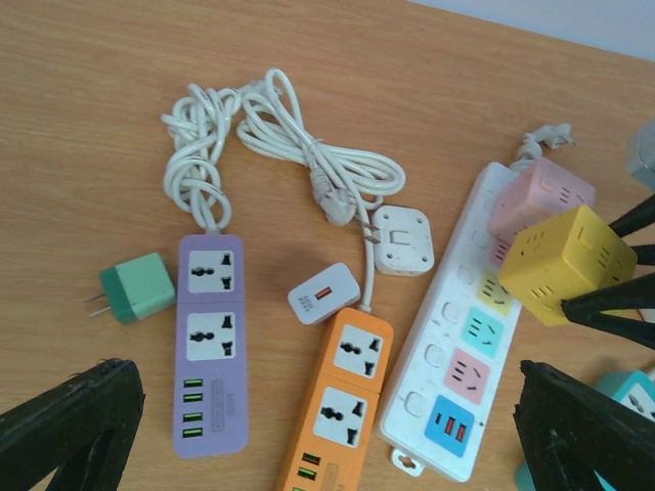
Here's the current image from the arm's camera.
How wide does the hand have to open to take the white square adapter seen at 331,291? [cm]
That'd be about 3.1 cm.
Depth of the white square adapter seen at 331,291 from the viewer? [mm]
Close to 296 mm.
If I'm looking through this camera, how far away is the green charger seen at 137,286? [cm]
The depth is 29.3 cm.
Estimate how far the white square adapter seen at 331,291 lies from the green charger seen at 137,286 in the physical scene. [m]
Just about 0.142 m.
